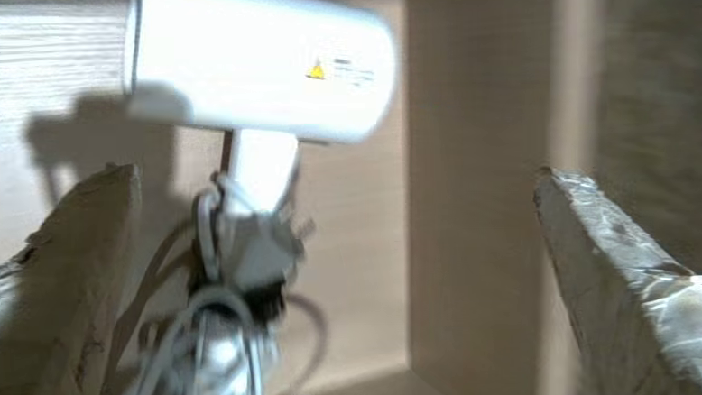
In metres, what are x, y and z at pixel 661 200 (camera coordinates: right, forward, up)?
(0.150, 0.300, -0.002)

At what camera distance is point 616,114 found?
1.021ft

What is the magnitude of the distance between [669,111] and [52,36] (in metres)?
0.288

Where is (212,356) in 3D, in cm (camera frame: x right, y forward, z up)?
(-7.2, 29.2, -8.2)

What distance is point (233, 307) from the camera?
0.287 metres

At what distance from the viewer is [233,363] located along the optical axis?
29.8 centimetres

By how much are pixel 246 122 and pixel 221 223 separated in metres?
0.052

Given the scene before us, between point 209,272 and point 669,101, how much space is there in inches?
9.23

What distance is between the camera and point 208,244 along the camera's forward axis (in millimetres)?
287

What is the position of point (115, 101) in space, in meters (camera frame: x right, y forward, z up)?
(-0.115, 0.272, 0.047)

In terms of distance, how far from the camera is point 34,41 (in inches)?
9.86

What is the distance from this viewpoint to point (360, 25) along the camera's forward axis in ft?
0.959

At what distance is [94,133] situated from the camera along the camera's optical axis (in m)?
0.270

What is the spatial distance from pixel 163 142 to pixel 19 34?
80 mm

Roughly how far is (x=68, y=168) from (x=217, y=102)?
0.259 feet

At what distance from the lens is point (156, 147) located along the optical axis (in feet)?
0.936

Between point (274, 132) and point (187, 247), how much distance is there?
7.7 centimetres

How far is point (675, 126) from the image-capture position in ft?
0.942
